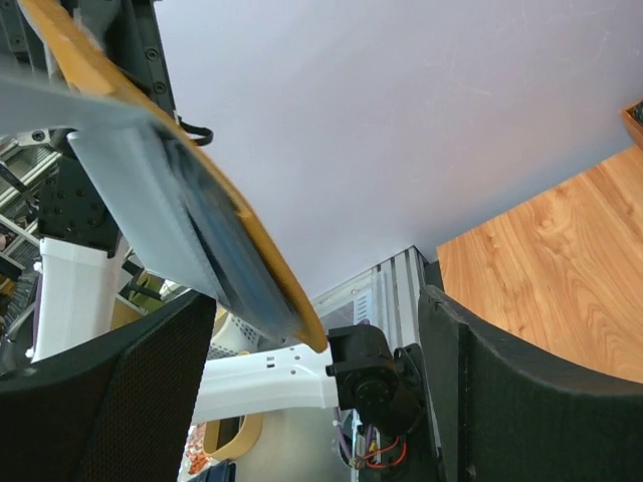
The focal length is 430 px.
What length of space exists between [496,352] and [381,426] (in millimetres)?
438

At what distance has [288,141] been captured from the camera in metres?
0.66

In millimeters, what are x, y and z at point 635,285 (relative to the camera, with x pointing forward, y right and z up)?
(451, 337, -48)

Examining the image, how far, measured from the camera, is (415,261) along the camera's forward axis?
734 millimetres

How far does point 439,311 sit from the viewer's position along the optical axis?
0.383ft

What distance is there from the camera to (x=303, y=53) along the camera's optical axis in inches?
22.77

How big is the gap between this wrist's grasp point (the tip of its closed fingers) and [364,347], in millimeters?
332

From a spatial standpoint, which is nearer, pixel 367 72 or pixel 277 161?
pixel 367 72

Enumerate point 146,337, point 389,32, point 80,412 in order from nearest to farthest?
point 80,412, point 146,337, point 389,32

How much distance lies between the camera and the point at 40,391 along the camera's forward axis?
6.2 centimetres

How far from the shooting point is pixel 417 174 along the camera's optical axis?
671mm

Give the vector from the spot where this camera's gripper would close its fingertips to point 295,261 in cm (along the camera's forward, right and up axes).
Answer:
(65.2, -4.5, -1.9)

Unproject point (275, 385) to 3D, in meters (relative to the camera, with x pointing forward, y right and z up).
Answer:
(0.448, -0.047, -0.149)

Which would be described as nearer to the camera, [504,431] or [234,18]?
[504,431]

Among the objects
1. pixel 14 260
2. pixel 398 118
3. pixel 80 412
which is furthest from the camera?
pixel 14 260

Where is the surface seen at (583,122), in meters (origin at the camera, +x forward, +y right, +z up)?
(0.594, 0.370, 0.168)

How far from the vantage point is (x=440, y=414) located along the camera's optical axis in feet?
0.38

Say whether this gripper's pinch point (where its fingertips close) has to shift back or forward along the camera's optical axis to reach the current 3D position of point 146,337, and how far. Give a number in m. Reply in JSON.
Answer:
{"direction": "back", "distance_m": 0.053}

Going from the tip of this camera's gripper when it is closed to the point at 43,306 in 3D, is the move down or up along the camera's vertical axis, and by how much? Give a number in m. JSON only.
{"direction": "down", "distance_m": 0.035}

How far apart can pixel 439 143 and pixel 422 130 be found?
0.112 ft

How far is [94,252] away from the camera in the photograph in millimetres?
350

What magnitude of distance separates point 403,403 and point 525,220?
0.33 metres

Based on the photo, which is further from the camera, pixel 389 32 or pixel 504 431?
pixel 389 32

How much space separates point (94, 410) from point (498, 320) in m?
0.54

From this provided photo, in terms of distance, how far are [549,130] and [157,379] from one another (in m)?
0.65

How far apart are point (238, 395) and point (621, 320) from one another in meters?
0.40

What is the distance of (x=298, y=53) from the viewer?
1.899ft
